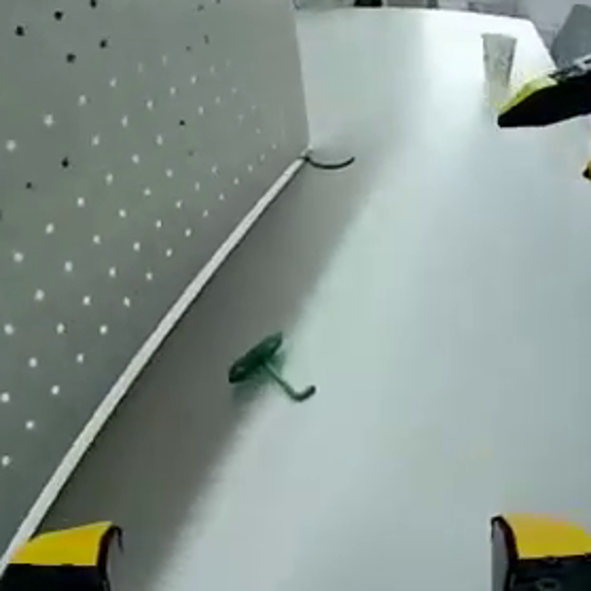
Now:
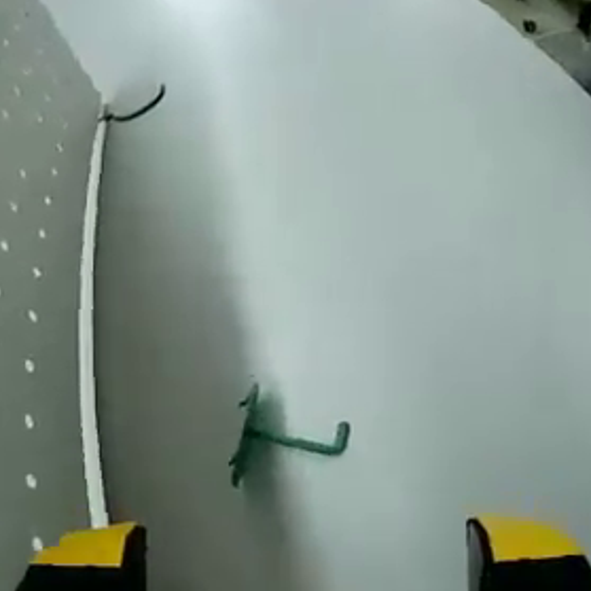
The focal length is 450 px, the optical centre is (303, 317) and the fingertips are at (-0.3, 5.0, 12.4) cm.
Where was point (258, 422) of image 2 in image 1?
[270, 359]
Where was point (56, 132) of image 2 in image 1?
[261, 145]
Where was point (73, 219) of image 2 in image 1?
[231, 219]
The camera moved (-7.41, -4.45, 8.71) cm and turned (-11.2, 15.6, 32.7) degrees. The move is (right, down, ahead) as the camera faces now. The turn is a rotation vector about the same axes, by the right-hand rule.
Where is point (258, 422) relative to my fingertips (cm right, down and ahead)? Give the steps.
Same point in image 1: (270, 359)
Lens distortion: small
Corrected for the turn = (270, 359) rotated by (11.2, -15.6, -32.7) degrees = (153, 322)
Disparity in x = 153 − 258 = -105 px
Pixels from centre = 153 − 303 = -150 px
Depth = (focal length × move right − pixels from centre × move ahead) / disparity = (450 × (-7.41) − (-150) × 8.71) / (-105) = (-3334.5 − (-1306.5)) / (-105) = -2028 / (-105) = 19.3 cm
Right of the camera = (x − centre x) × depth / focal length = (258 − 303) × 19.3 / 450 = -1.9 cm
Down from the camera = (y − centre y) × depth / focal length = (422 − 317) × 19.3 / 450 = 4.5 cm
Offset = (right, down, depth) − fingertips = (-1.9, 4.5, 19.3) − (-0.3, 5.0, 12.4) = (-1.6, -0.5, 6.9) cm
Is that point where the fingertips would close? no
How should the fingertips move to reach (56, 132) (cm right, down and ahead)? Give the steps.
Same point in image 1: (261, 145)
Lens distortion: too large to triangulate
Estimated depth ≈ 24.5 cm
Right of the camera ≈ -16.3 cm
Down from the camera ≈ -12.2 cm
Offset = (right, down, depth) − fingertips = (-16.3, -12.2, 24.5) − (-0.3, 5.0, 12.4) = (-16.0, -17.2, 12.1) cm
Is that point where the fingertips would close? no
